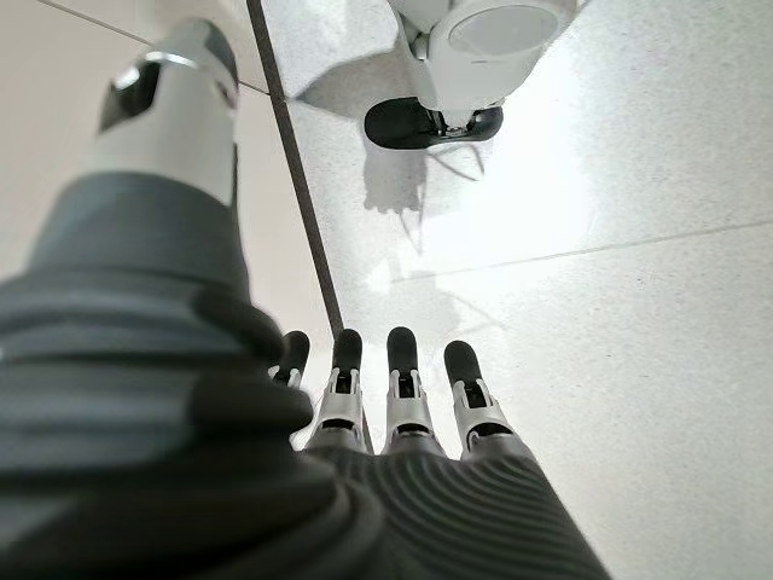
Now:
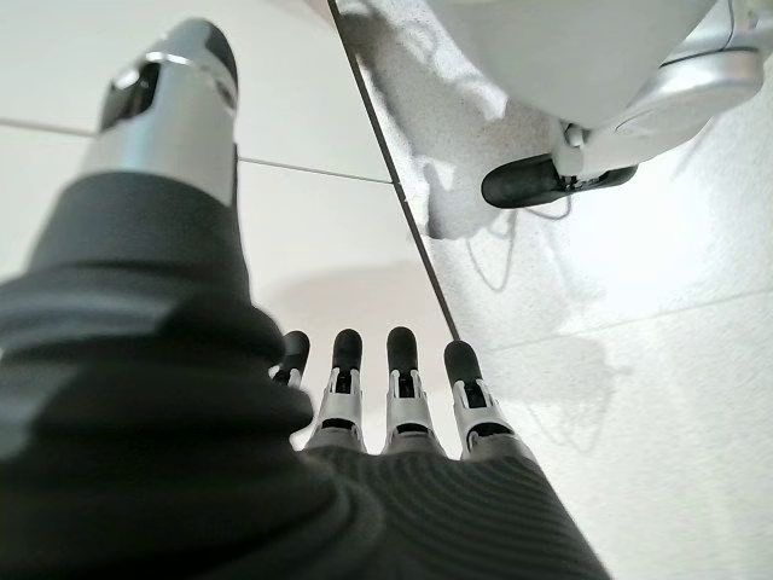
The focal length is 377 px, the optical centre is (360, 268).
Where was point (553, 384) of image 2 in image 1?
[404, 319]
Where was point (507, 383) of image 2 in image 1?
[366, 317]
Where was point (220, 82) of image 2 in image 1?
on the gripper
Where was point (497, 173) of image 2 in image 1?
[380, 108]
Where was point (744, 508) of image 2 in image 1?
[532, 425]
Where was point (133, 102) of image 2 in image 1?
on the gripper
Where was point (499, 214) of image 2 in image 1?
[381, 152]
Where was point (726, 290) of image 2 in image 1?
[548, 246]
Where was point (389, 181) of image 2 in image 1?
[266, 91]
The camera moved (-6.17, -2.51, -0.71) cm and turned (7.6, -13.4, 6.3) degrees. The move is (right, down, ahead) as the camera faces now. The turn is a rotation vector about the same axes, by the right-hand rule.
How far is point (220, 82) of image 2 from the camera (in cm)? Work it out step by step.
Match in image 1: it moves with the camera, so can't triangulate
Depth by eye ~ 8.8 cm
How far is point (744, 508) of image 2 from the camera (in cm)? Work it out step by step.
Match in image 1: (532, 425)
Lens distortion: too large to triangulate
Depth by eye ~ 47.9 cm
